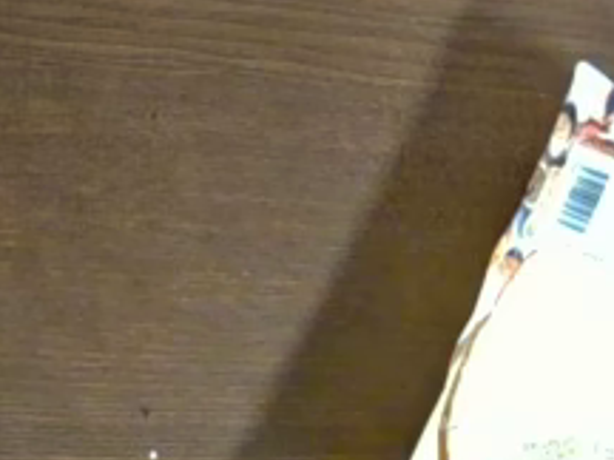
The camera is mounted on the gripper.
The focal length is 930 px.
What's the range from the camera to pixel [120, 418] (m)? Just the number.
0.331
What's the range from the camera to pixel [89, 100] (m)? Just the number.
0.323
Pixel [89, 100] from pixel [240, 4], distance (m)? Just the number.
0.065
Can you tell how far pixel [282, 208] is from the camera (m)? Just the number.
0.341
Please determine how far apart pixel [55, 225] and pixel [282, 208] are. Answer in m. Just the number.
0.083
